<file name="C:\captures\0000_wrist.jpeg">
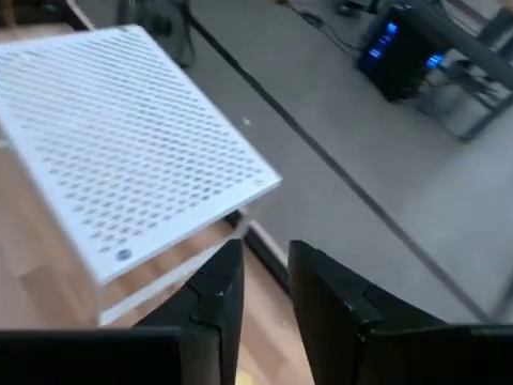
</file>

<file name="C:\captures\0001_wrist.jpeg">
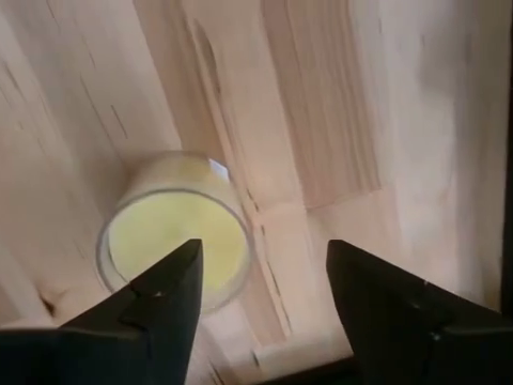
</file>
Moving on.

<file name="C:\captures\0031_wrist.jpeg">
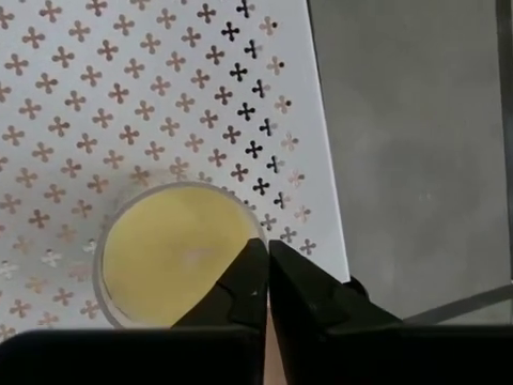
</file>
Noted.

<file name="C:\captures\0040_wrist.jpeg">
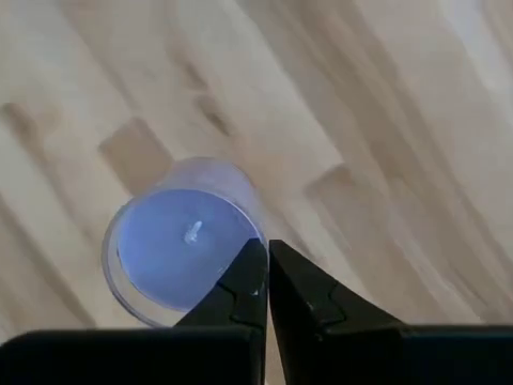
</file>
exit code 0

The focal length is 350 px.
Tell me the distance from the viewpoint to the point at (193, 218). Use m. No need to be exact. 0.1 metres
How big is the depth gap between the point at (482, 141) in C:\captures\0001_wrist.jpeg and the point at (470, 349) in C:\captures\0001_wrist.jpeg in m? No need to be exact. 0.1 metres
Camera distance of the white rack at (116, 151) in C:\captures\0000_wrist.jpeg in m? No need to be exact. 0.4 metres
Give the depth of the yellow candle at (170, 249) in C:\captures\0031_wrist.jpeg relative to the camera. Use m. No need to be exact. 0.1 metres
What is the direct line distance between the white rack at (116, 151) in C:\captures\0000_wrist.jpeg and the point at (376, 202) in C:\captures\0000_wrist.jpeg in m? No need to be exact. 2.0 metres
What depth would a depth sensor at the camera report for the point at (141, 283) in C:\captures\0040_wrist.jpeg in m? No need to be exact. 0.1 metres
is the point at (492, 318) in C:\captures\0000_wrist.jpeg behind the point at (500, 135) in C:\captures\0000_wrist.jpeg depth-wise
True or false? false
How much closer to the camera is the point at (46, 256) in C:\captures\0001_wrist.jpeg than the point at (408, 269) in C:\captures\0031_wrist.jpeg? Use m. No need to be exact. 1.3 metres
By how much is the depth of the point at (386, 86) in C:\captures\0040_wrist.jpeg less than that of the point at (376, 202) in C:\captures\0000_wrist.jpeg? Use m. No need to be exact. 1.9 metres
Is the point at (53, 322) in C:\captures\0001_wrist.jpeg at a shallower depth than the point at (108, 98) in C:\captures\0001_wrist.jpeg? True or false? false
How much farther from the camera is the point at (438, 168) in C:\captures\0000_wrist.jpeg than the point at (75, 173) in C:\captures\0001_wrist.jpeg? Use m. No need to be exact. 2.5 metres
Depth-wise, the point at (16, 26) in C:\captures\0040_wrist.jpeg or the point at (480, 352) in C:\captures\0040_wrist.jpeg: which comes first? the point at (480, 352) in C:\captures\0040_wrist.jpeg
